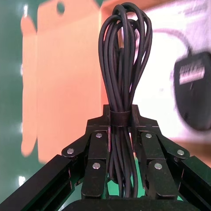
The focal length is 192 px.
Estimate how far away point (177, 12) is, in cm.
26.6
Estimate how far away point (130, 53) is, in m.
0.14
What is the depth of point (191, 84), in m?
0.25
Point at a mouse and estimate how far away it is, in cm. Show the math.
Pixel: (199, 89)
Edges: (197, 52), (202, 131)
Size in the image = √((202 - 197)² + (131 - 52)²) = 79 px
Actual size ≈ 10.0 cm
Distance = focal length · actual size / size in the image = 192 · 10.0 / 79 = 24.3 cm
